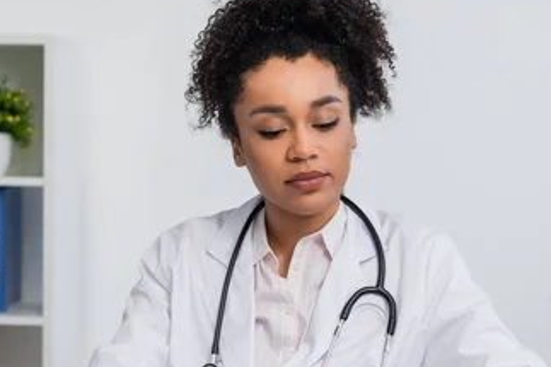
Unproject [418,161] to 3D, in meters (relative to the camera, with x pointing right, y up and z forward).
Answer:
(0.37, 0.06, 3.28)

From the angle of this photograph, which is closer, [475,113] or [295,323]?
[295,323]

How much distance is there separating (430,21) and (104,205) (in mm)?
981

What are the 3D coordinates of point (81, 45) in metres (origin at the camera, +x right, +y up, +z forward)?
(-0.52, 0.37, 3.38)

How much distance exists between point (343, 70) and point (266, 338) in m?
0.43

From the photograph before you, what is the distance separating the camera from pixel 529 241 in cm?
326

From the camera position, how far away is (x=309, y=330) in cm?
189

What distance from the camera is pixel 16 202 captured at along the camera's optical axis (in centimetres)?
341

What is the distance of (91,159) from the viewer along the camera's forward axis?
3.37 metres

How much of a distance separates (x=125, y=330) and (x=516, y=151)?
163 cm

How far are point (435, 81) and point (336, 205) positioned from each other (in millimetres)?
1353

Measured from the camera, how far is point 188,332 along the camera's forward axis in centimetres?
192

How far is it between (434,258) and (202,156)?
1.52m

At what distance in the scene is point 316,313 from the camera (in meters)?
1.89

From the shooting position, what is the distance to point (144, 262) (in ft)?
6.63

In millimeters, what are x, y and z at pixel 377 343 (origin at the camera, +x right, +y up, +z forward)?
(151, -237, 1868)

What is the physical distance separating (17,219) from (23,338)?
0.33 m

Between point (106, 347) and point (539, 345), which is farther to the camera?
point (539, 345)

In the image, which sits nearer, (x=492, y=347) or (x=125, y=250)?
(x=492, y=347)

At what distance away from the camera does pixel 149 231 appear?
11.0 ft

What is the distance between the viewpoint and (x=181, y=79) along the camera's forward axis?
336cm
